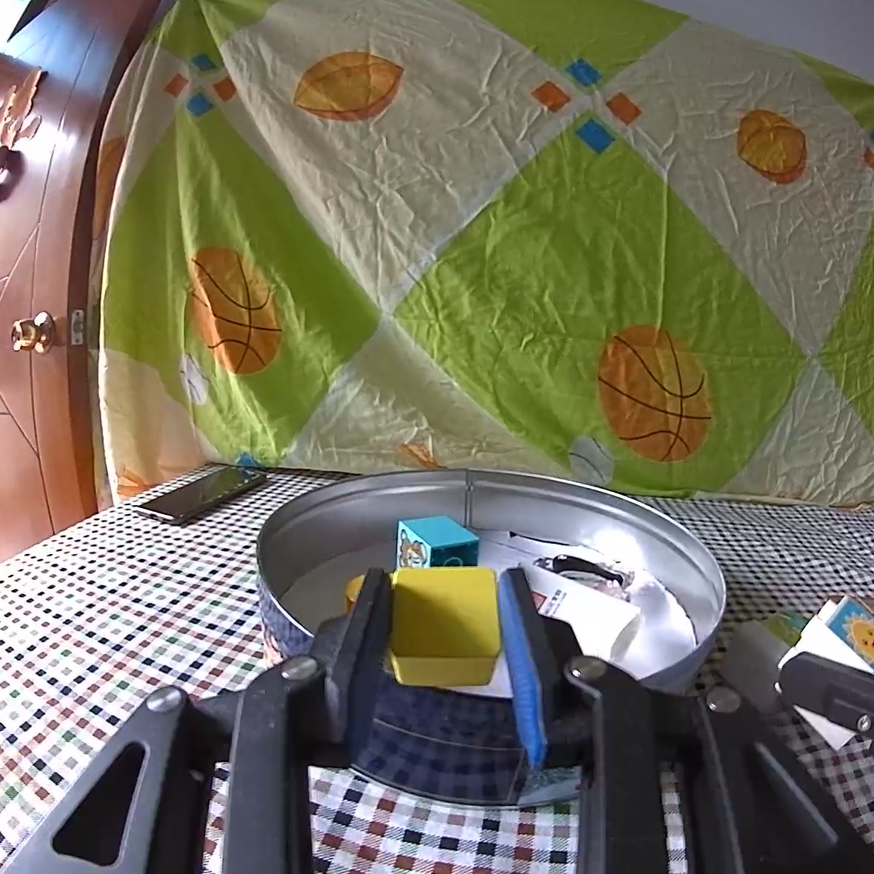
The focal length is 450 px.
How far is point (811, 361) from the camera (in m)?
0.44
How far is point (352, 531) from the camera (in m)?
0.34
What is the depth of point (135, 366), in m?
0.51
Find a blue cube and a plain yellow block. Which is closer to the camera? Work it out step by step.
Blue cube: at (438, 544), depth ≈ 23.0 cm
Plain yellow block: at (446, 621), depth ≈ 11.8 cm
Depths: 11.8 < 23.0
Closer to the camera: plain yellow block
